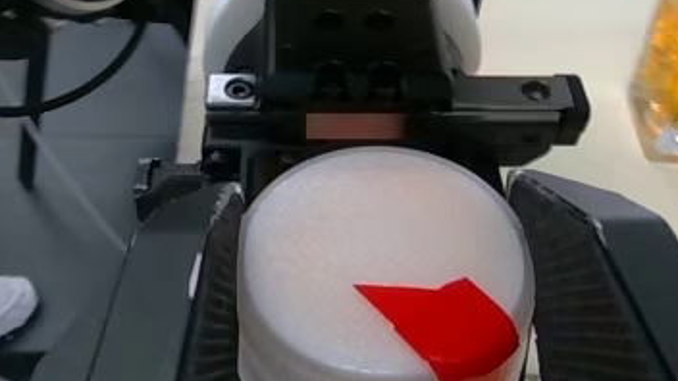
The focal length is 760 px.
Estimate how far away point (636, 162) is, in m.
0.365
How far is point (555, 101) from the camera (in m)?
0.146
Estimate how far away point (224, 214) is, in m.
0.090
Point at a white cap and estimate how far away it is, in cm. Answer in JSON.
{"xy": [386, 274], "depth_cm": 9.1}
